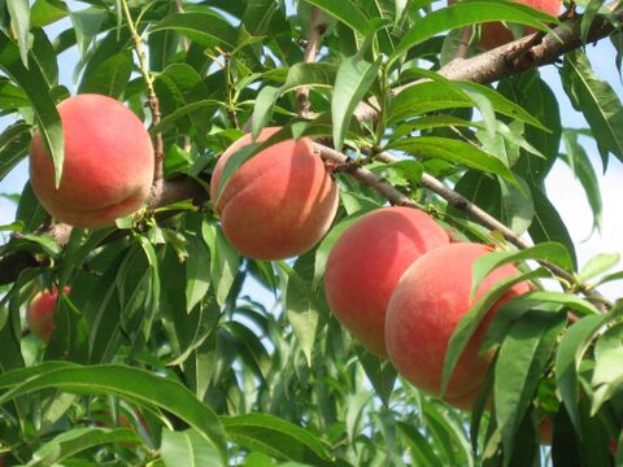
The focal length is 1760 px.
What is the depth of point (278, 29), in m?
1.25
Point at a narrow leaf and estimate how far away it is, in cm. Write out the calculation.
Location: (349, 94)
Endpoints: (335, 148), (360, 59)
Apparent span = sqrt((360 - 335)^2 + (148 - 59)^2) = 92 px
Real span ≈ 4.8 cm
Depth = focal length * real span / apparent span = 1760 * 4.8 / 92 = 91.8 cm
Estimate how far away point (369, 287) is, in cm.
92.1
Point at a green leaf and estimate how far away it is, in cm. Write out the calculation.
Location: (451, 99)
Endpoints: (397, 94), (545, 127)
Apparent span = sqrt((545 - 397)^2 + (127 - 94)^2) = 152 px
Real span ≈ 8.3 cm
Depth = focal length * real span / apparent span = 1760 * 8.3 / 152 = 96.1 cm
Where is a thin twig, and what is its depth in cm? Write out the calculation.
Location: (493, 226)
Endpoints: (379, 153), (605, 309)
Apparent span = sqrt((605 - 379)^2 + (309 - 153)^2) = 275 px
Real span ≈ 15.3 cm
Depth = focal length * real span / apparent span = 1760 * 15.3 / 275 = 97.9 cm
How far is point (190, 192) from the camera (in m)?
1.14
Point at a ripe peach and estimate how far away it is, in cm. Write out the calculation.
Location: (440, 317)
Endpoints: (427, 391), (457, 243)
Apparent span = sqrt((457 - 427)^2 + (391 - 243)^2) = 151 px
Real span ≈ 7.4 cm
Depth = focal length * real span / apparent span = 1760 * 7.4 / 151 = 86.3 cm
